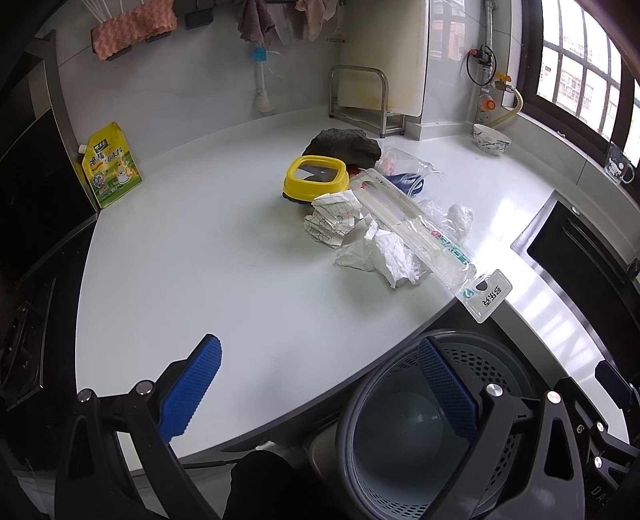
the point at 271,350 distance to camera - 0.20 meters.
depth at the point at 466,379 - 0.07 meters.
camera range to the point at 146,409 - 0.05 meters.
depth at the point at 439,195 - 0.35 meters.
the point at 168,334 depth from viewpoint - 0.21 meters.
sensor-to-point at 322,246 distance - 0.28 meters.
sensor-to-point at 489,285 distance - 0.18 meters.
